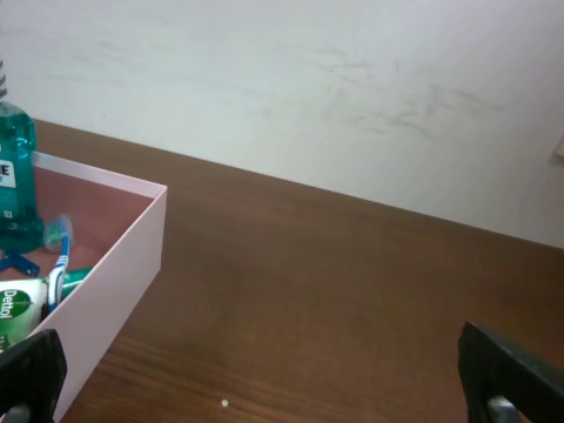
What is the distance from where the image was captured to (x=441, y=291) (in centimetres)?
45.8

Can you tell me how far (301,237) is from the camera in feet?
1.602

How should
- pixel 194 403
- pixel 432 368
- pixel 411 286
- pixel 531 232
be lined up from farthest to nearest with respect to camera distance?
1. pixel 531 232
2. pixel 411 286
3. pixel 432 368
4. pixel 194 403

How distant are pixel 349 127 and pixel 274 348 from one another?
0.376 m

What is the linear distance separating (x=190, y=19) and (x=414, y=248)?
448 mm

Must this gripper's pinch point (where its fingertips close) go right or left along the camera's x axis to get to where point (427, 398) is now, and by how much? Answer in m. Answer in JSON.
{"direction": "right", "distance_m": 0.125}

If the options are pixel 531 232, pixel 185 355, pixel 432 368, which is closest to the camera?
pixel 185 355

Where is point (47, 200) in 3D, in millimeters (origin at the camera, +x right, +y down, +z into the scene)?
(-220, -11, 337)

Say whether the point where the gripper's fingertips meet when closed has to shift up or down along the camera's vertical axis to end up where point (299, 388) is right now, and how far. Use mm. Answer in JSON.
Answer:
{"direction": "down", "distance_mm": 100}

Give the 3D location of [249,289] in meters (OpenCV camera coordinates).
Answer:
(-0.033, 0.077, 0.378)

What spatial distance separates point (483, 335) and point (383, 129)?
532 mm

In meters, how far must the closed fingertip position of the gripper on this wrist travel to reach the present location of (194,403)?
0.199

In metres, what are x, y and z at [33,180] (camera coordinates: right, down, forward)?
(-0.220, -0.028, 0.316)

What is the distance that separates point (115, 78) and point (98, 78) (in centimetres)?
3.0

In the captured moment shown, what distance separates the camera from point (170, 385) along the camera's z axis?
0.266 m

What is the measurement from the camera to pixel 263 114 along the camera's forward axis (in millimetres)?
588

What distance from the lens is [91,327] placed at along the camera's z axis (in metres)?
0.235

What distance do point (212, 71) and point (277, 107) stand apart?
113 millimetres

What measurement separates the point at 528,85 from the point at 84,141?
65.3cm

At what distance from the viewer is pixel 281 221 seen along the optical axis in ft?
1.683

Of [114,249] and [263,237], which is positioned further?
[263,237]

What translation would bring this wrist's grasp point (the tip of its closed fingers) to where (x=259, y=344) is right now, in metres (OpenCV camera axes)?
(-0.011, 0.078, 0.226)

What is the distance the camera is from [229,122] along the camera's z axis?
23.54 inches

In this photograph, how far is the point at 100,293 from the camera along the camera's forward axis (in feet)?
0.768

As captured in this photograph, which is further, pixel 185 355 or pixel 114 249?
pixel 185 355

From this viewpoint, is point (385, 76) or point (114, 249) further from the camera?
point (385, 76)

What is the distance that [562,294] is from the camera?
1.709 feet
